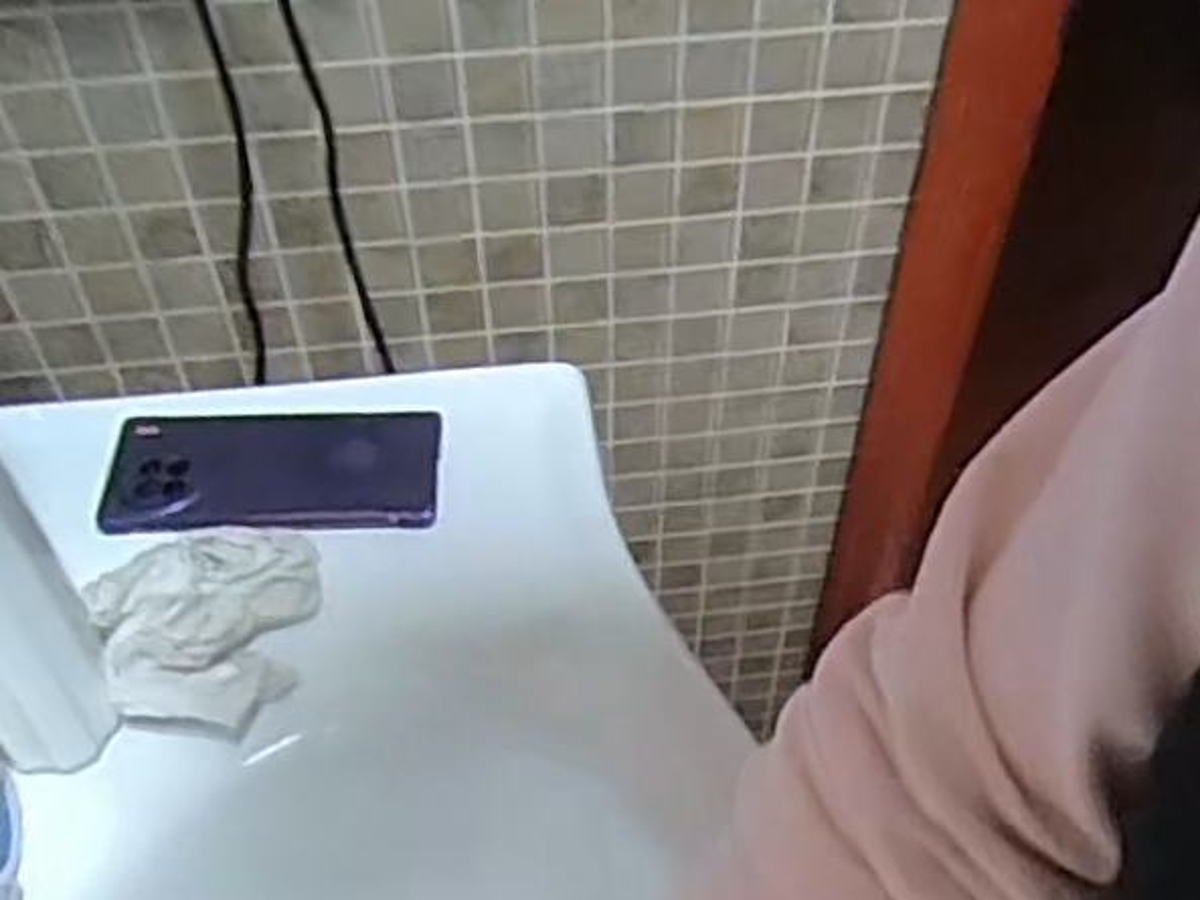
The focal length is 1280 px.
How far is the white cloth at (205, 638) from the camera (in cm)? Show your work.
Opposite edges: (81, 596), (323, 596)
Real span across the line of sight ~ 10.8 cm
Apparent span = 323 - 81 = 242 px
Distance from the camera = focal length * real span / apparent span = 1280 * 10.8 / 242 = 57.1 cm
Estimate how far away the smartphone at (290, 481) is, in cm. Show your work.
Opposite edges: (106, 477), (437, 468)
Real span across the line of sight ~ 16.9 cm
Apparent span = sqrt((437 - 106)**2 + (477 - 468)**2) = 331 px
Distance from the camera = focal length * real span / apparent span = 1280 * 16.9 / 331 = 65.4 cm
